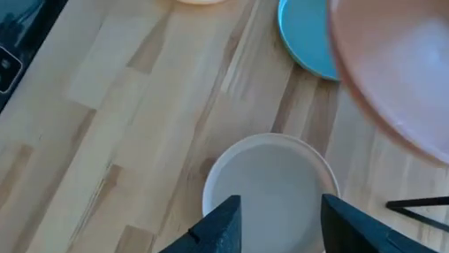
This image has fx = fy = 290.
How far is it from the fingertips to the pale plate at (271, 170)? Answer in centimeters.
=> ~29.1 centimeters
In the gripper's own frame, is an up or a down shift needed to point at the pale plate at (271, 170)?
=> down
